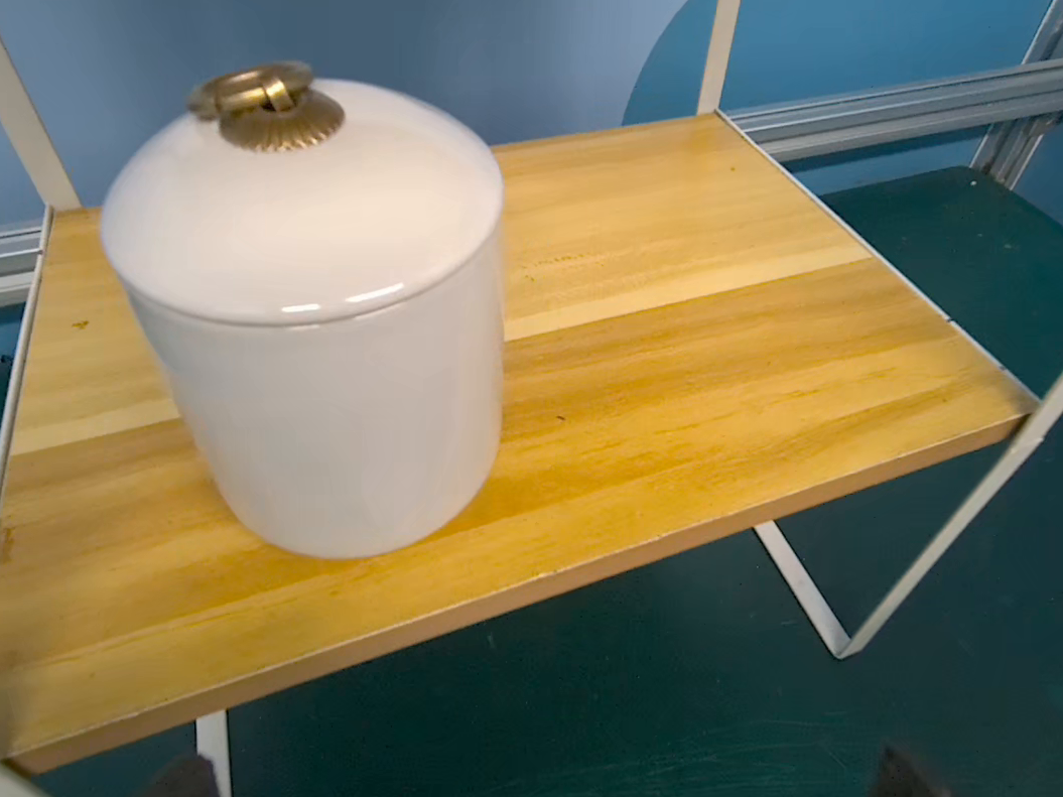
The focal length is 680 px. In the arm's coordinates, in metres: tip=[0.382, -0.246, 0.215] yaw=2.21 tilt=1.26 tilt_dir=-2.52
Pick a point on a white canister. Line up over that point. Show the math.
White canister: pixel (309, 327)
Where the gripper would land: below the image
Offset right in the image: about -0.039 m
Offset up in the image: about 0.051 m
Image right, in the arm's axes = (cos(yaw), sin(yaw)) = (cos(2.21), sin(2.21)) = (-0.597, 0.803)
Image up, in the arm's axes = (-sin(yaw), cos(yaw)) = (-0.803, -0.597)
Move = offset right * image right + offset up * image up = -0.039 * (-0.597, 0.803) + 0.051 * (-0.803, -0.597) = (-0.018, -0.062) m
Goal = tip + move = (0.382, -0.246) + (-0.018, -0.062) = (0.364, -0.308) m
Distance to move = sqrt((-0.018)^2 + (-0.062)^2) = 0.065 m
Lined up to begin with (within 0.02 m)? 0.065 >= 0.02, so no
